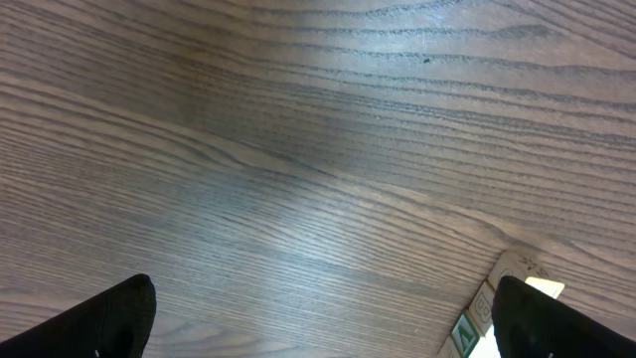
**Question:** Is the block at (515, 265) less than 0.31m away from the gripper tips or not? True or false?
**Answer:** true

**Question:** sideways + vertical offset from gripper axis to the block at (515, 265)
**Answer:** 0.142m right, 0.085m down

